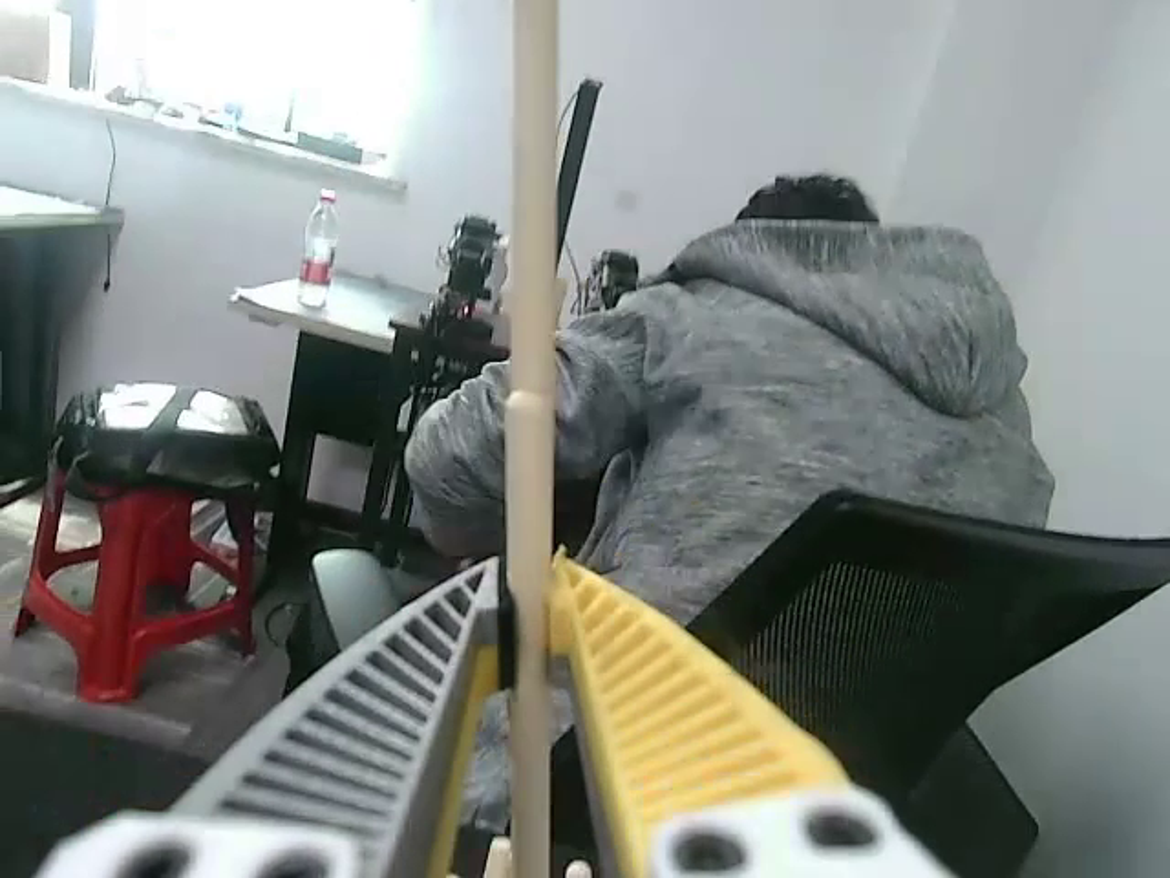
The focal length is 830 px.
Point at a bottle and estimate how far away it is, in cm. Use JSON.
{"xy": [322, 236], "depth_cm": 170.0}
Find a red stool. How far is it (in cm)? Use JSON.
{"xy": [139, 567], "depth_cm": 143.0}
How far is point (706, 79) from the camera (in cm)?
190.7
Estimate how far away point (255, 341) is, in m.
2.111
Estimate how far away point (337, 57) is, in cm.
198.1
